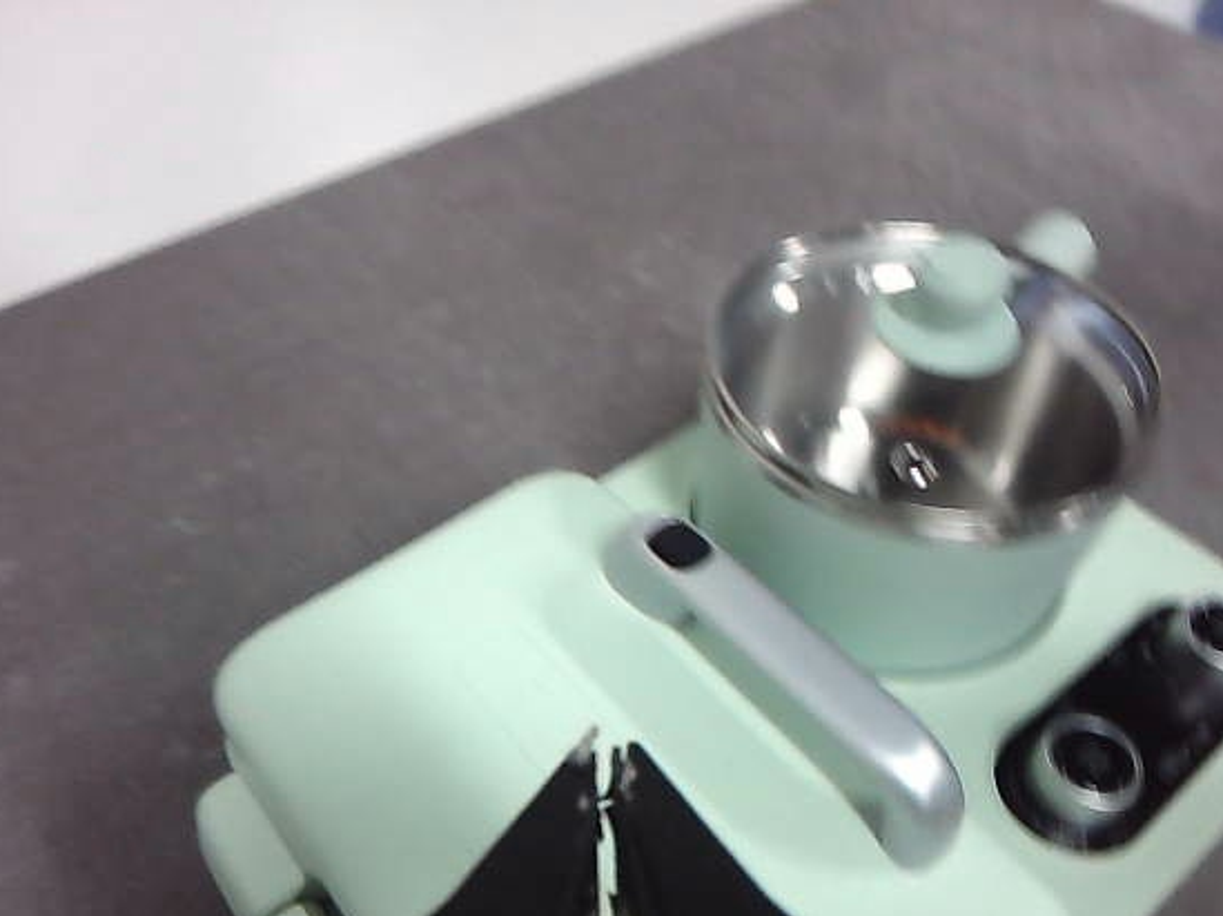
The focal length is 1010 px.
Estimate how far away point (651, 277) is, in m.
0.631
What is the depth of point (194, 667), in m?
0.448
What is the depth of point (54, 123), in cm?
56.7
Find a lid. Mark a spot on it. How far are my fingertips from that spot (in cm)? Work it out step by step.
Where the fingertips would meet: at (614, 778), depth: about 12.3 cm
Lid: at (918, 377), depth: about 37.5 cm
Forward = object depth - fingertip depth = 37.5 - 12.3 = 25.2 cm
Right of the fingertips: about 11.4 cm
Down from the fingertips: about -8.8 cm
Distance = sqrt(forward^2 + right^2 + down^2) = sqrt(25.2^2 + 11.4^2 + (-8.8)^2) = 29.0 cm
